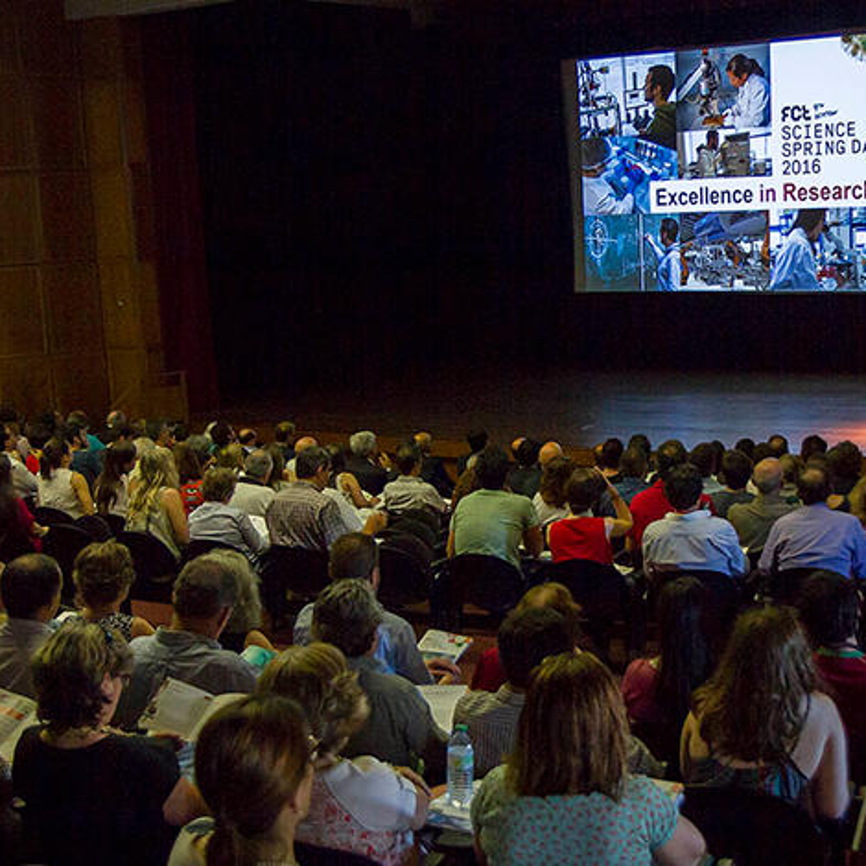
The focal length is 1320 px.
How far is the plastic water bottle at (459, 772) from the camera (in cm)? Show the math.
Edge pixels: (460, 723), (459, 811)
True span ≈ 23.1 cm
Span in pixels = sqrt((460 - 459)^2 + (811 - 723)^2) = 88 px
Distance = focal length * true span / span in pixels = 1320 * 23.1 / 88 = 346.5 cm
